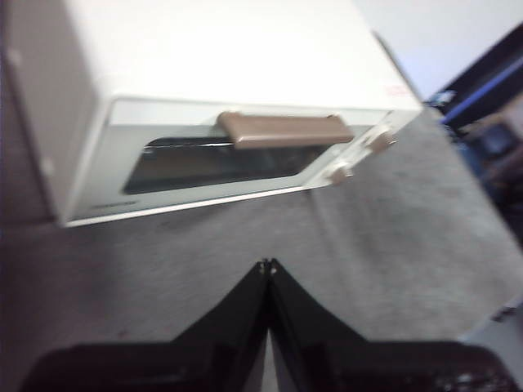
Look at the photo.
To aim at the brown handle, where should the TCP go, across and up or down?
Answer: Right by 0.4 in, up by 0.8 in.
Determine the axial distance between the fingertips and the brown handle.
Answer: 6.8 in.
